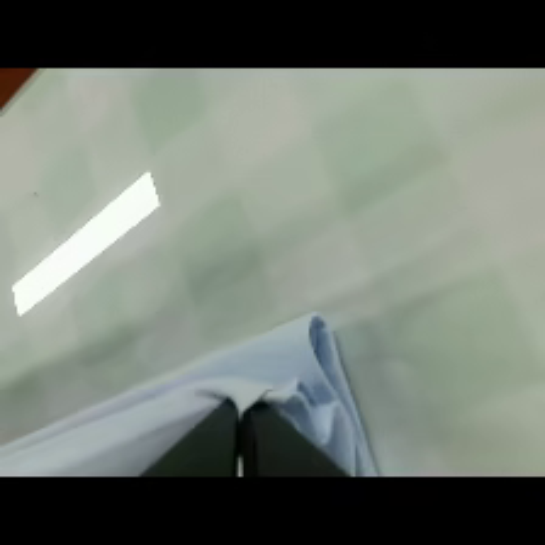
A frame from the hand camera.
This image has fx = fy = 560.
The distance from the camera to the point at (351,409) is 20.1 centimetres.
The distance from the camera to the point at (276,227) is 22.6 centimetres.
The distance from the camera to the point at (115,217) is 28.1 centimetres.
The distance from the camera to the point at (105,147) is 28.9 centimetres.
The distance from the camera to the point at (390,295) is 19.7 centimetres.
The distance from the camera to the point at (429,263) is 19.0 centimetres.
